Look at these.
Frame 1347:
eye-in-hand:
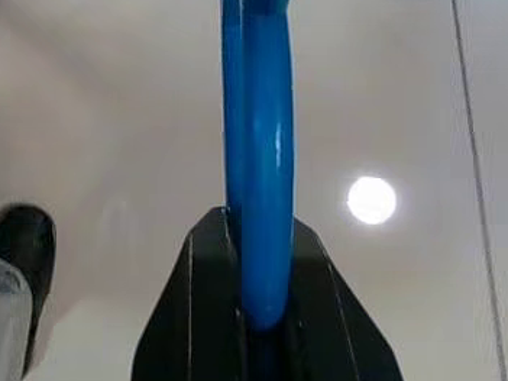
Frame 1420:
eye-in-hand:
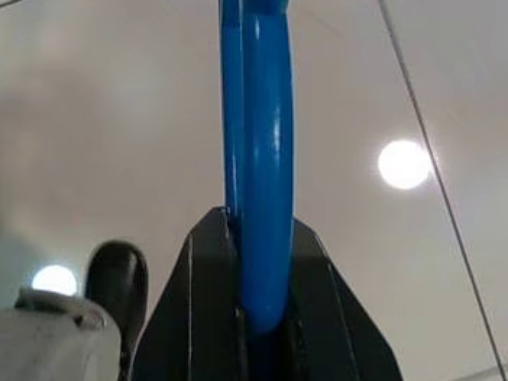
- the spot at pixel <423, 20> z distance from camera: 65.3 cm
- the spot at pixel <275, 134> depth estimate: 6.9 cm
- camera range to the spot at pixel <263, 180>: 7.0 cm
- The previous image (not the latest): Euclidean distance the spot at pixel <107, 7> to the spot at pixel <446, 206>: 45.0 cm
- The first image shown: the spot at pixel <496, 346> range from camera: 72.2 cm
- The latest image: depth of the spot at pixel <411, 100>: 66.2 cm
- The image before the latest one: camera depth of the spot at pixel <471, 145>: 70.1 cm
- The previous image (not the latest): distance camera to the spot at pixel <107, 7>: 61.5 cm
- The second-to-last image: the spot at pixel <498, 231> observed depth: 71.4 cm
